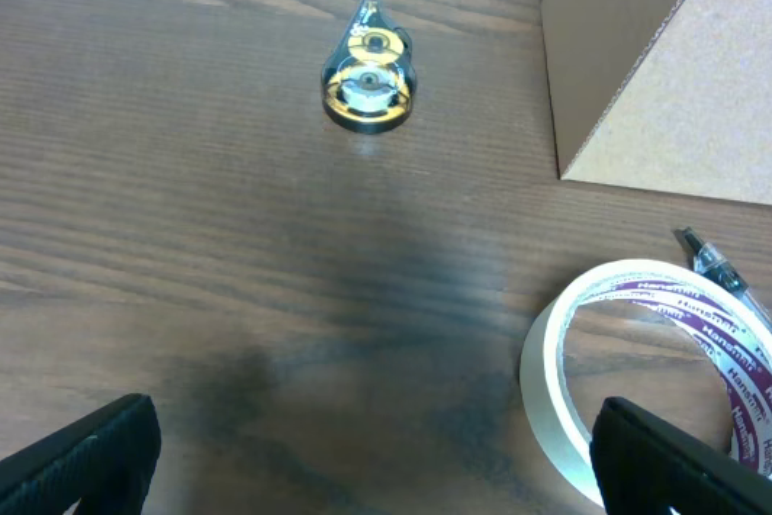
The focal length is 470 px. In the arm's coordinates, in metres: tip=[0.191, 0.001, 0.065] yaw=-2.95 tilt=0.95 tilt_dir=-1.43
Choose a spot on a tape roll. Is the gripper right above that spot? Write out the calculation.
Tape roll: at (650, 283)
Where the gripper would land: (353, 456)
Offset right in the picture ≈ 0.113 m
Offset up in the picture ≈ 0.063 m
Picture right, in the arm's axes = (cos(yaw), sin(yaw)) = (cos(-2.95), sin(-2.95)) = (-0.982, -0.190)
Picture up, in the arm's axes = (-sin(yaw), cos(yaw)) = (0.190, -0.982)
Move = offset right × picture right + offset up × picture up = 0.113 × (-0.982, -0.190) + 0.063 × (0.190, -0.982) = (-0.099, -0.083) m
Target = tip + move = (0.191, 0.001) + (-0.099, -0.083) = (0.092, -0.082) m
Distance to move = √((-0.099)² + (-0.083)²) = 0.129 m
Lined up (within 0.02 m)? 0.129 ≥ 0.02, so no
